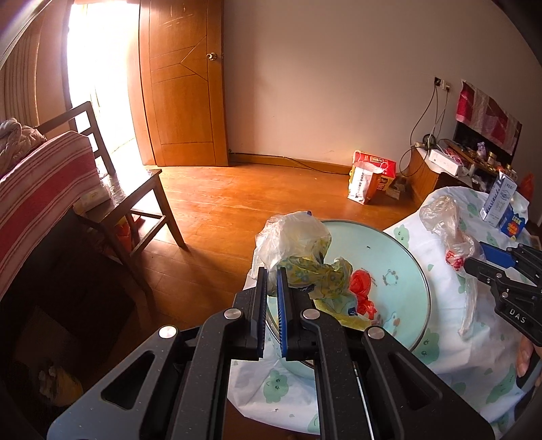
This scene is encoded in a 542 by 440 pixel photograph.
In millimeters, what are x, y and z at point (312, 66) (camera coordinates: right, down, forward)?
(301, -1133, 1193)

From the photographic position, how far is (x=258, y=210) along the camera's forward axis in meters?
1.305

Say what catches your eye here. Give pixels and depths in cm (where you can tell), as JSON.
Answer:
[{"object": "red-striped cushion", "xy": [40, 182]}, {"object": "yellow printed plastic bag", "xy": [315, 274], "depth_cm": 13.4}, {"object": "basin", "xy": [389, 250], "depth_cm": 27.7}, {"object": "wooden chair", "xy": [135, 203], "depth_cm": 69.3}]

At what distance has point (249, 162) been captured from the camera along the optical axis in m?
1.797

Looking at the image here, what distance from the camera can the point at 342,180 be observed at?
1603 mm

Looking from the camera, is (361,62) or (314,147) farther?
(314,147)

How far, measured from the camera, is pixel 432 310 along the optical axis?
0.662ft

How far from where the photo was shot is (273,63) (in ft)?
4.019

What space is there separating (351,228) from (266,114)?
4.899 feet

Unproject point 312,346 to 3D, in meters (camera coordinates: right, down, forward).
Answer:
(0.015, 0.045, 0.065)

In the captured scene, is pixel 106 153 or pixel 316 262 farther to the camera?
pixel 106 153

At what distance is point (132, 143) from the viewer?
257.8 centimetres

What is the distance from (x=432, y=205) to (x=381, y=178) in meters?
1.370

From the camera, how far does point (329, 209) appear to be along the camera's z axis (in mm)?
1330

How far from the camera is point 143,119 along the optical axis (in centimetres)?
151.8

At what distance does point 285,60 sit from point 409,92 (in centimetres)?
98.3

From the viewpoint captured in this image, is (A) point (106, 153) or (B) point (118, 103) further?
(B) point (118, 103)

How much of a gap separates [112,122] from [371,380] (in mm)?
3585
